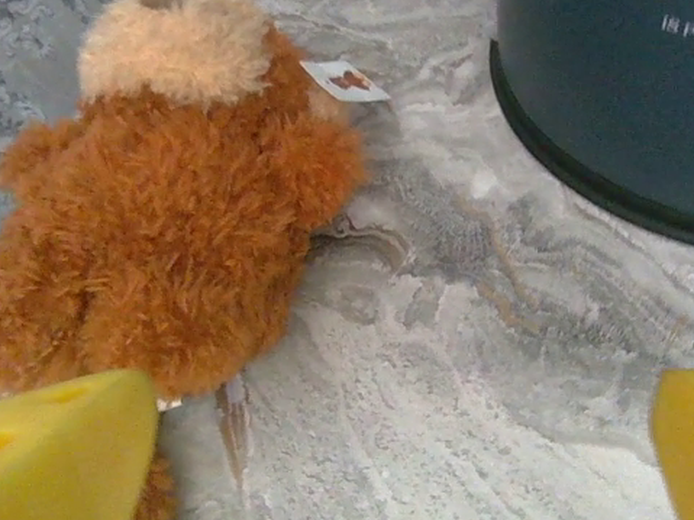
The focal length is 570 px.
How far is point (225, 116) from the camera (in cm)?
21.2
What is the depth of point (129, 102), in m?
0.210
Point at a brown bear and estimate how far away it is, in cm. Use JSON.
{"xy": [170, 232], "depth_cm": 17.8}
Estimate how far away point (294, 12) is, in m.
0.352
